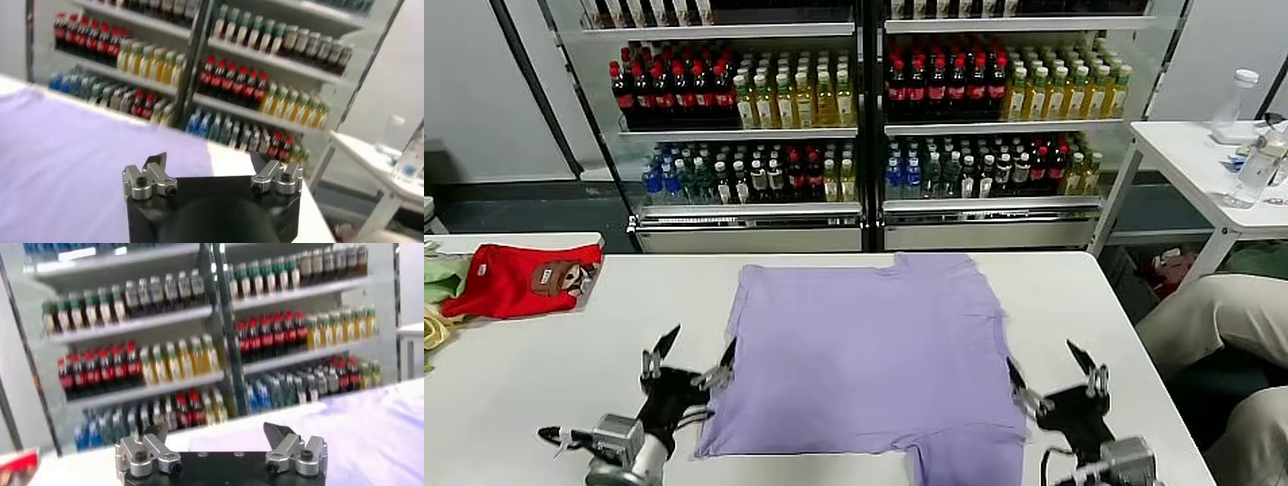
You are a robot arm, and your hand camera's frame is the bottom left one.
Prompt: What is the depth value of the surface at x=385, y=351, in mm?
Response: About 1560 mm.

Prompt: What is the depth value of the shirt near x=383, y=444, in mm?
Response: About 393 mm.

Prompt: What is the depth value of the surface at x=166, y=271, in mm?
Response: About 1283 mm.

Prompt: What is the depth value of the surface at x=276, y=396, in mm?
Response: About 1182 mm.

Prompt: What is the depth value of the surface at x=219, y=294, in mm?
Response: About 1160 mm.

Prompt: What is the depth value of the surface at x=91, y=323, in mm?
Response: About 1085 mm.

